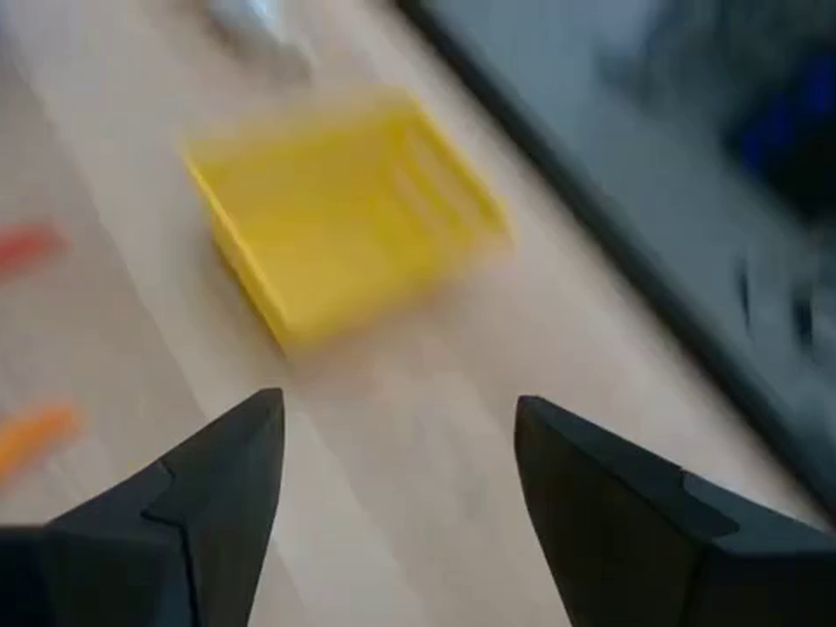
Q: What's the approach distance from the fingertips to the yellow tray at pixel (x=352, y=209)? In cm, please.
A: 27.3 cm
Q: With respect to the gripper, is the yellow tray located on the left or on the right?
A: left
